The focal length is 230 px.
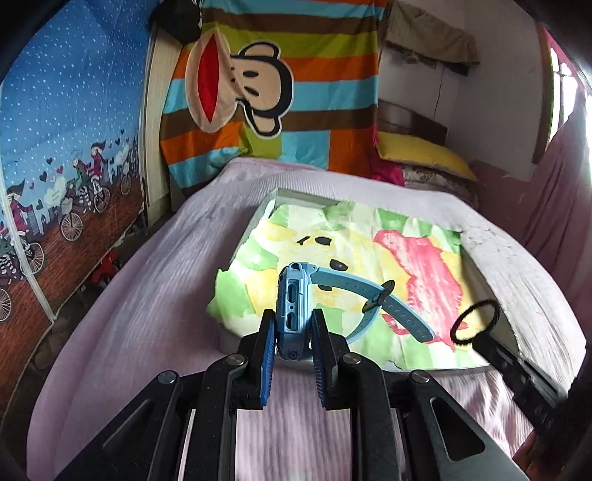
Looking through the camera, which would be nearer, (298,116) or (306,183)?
(306,183)

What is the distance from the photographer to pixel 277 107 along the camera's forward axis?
1146mm

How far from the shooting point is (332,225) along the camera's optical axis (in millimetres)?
326

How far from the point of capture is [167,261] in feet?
0.739

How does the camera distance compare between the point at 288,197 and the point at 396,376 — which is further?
the point at 288,197

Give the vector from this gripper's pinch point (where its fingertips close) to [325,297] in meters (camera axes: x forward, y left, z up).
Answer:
(0.094, -0.033, -0.005)

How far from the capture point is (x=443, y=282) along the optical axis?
28.5cm

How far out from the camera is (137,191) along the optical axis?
2.924 ft

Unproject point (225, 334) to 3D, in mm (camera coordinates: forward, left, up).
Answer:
(142, 45, -51)

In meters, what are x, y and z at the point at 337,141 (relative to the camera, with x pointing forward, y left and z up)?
(1.224, -0.274, 0.702)

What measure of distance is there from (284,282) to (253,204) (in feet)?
0.833

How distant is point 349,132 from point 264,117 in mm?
506

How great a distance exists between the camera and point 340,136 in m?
1.212

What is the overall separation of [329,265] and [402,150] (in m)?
1.108

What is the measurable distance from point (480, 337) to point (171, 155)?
1380 millimetres

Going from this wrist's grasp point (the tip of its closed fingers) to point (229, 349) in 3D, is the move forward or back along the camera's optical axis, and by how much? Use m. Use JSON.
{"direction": "forward", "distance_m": 0.020}

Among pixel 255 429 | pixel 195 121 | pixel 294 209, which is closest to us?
pixel 255 429

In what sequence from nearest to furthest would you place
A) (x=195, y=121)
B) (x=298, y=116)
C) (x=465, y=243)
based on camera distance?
(x=465, y=243) < (x=195, y=121) < (x=298, y=116)

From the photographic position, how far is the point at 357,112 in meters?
1.138

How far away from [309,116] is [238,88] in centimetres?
45.9

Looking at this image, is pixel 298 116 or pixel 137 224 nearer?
pixel 137 224

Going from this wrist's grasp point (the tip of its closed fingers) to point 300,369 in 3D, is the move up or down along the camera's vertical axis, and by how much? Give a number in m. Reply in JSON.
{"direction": "down", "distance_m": 0.051}

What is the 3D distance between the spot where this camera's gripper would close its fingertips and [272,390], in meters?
0.065

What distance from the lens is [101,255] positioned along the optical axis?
26.35 inches

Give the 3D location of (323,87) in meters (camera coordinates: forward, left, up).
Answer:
(1.123, -0.192, 1.062)

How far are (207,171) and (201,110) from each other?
34.9 centimetres

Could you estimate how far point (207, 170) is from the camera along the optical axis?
107.5 centimetres
